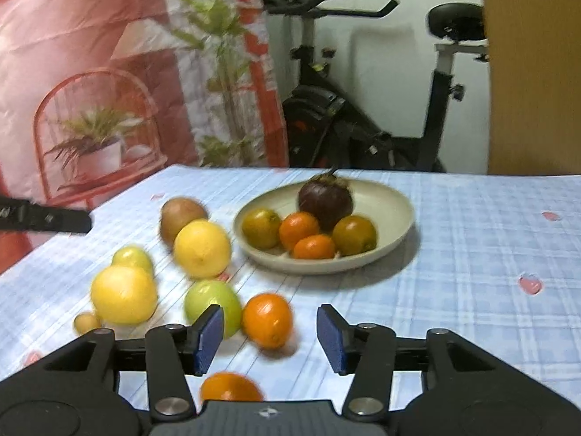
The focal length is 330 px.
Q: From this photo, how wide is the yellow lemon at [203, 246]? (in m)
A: 0.052
